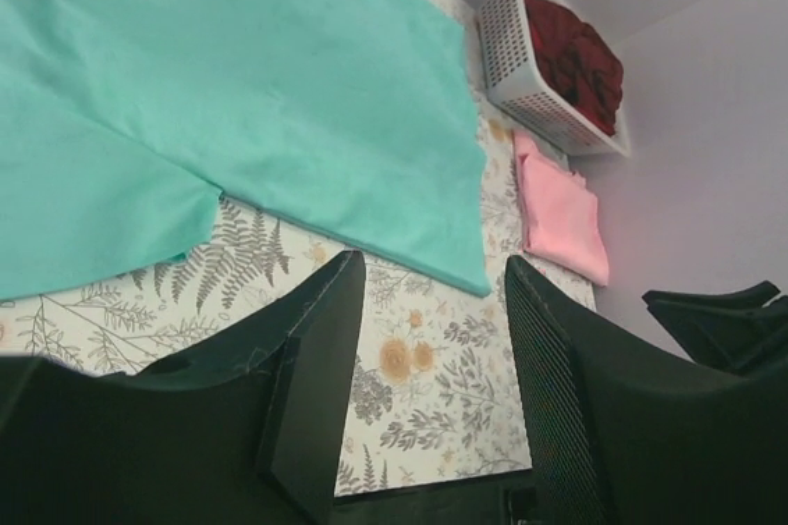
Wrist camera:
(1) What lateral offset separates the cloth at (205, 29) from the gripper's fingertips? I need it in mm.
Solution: 199 to the left
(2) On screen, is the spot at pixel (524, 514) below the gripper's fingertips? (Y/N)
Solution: Y
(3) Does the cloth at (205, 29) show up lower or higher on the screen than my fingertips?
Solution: higher
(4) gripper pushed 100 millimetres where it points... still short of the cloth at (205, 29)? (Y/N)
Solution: Y
